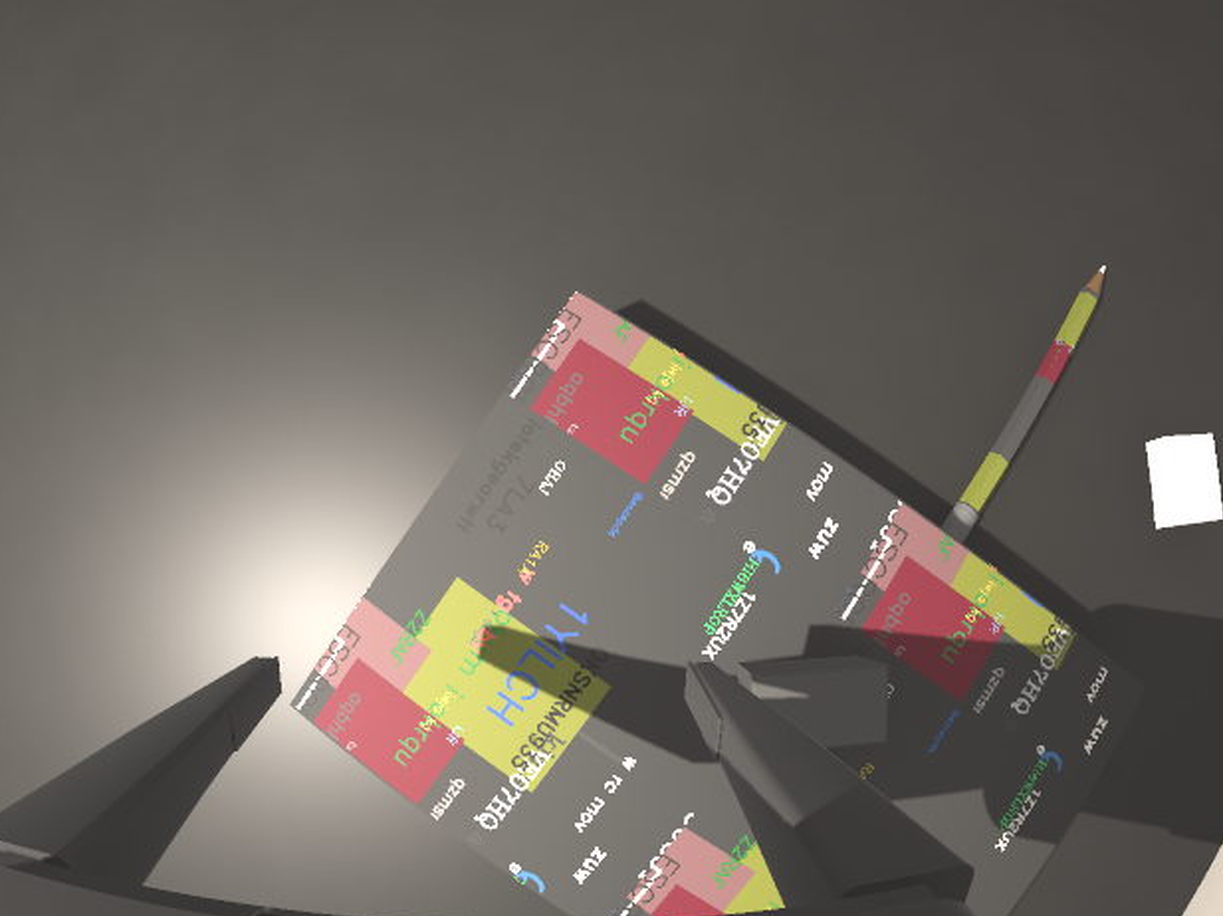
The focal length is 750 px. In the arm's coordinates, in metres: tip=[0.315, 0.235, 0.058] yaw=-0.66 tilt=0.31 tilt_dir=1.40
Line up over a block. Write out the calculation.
Block: pixel (1184, 480)
Spot straight below the gripper: (521, 657)
Error right in the image ≈ 0.256 m
Error up in the image ≈ 0.050 m
Image right, in the arm's axes = (cos(yaw), sin(yaw)) = (cos(-0.66), sin(-0.66)) = (0.790, -0.613)
Image up, in the arm's axes = (-sin(yaw), cos(yaw)) = (0.613, 0.790)
Move = error right · image right + error up · image up = 0.256 · (0.790, -0.613) + 0.050 · (0.613, 0.790) = (0.233, -0.117) m
New position = tip + move = (0.315, 0.235) + (0.233, -0.117) = (0.548, 0.118) m
Distance to move = √(0.233² + (-0.117)²) = 0.261 m
Lined up before the move (within 0.02 m)? 0.261 ≥ 0.02, so no
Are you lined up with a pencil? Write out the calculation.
Pencil: pixel (1025, 413)
Spot straight below the gripper: (521, 657)
Error right in the image ≈ 0.182 m
Error up in the image ≈ 0.078 m
Image right, in the arm's axes = (cos(yaw), sin(yaw)) = (cos(-0.66), sin(-0.66)) = (0.790, -0.613)
Image up, in the arm's axes = (-sin(yaw), cos(yaw)) = (0.613, 0.790)
Move = error right · image right + error up · image up = 0.182 · (0.790, -0.613) + 0.078 · (0.613, 0.790) = (0.192, -0.050) m
New position = tip + move = (0.315, 0.235) + (0.192, -0.050) = (0.507, 0.185) m
Distance to move = √(0.192² + (-0.050)²) = 0.198 m
Lined up (within 0.02 m)? 0.198 ≥ 0.02, so no
